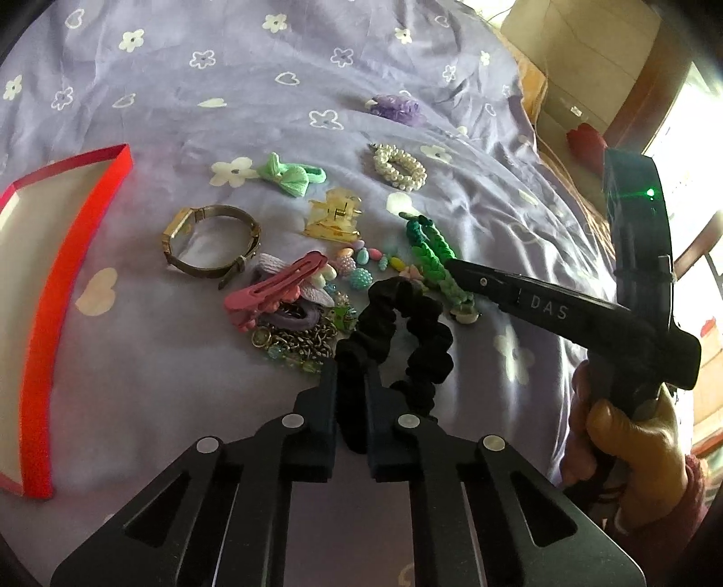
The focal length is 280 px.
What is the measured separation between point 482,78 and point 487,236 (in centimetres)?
55.3

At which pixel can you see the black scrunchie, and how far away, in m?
[407, 334], 0.157 m

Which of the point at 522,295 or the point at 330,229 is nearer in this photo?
the point at 522,295

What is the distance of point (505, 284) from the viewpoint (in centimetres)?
12.5

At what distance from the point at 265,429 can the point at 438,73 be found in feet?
2.147

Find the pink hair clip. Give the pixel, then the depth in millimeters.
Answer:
(276, 289), 133 millimeters

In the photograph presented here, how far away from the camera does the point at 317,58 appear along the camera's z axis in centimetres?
35.2

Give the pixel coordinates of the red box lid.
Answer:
(68, 271)

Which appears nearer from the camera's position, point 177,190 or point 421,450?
point 421,450

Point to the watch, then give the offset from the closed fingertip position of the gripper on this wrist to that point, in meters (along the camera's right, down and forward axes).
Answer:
(213, 244), offset (-0.087, -0.069, 0.033)

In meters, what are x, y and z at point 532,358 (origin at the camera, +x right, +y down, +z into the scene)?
(0.131, 0.043, 0.164)

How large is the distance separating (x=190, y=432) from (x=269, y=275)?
0.293 ft

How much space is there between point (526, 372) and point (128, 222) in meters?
0.306

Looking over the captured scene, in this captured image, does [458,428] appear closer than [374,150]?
Yes

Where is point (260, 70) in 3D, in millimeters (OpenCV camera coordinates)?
(-137, -353, 311)

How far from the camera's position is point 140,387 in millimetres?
104

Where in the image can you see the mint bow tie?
[294, 176]

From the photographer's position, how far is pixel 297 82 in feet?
1.063

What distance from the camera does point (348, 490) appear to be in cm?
10.0

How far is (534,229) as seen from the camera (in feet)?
0.988

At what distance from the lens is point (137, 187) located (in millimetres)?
175

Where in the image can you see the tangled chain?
[301,341]

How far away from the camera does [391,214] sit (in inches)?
8.63
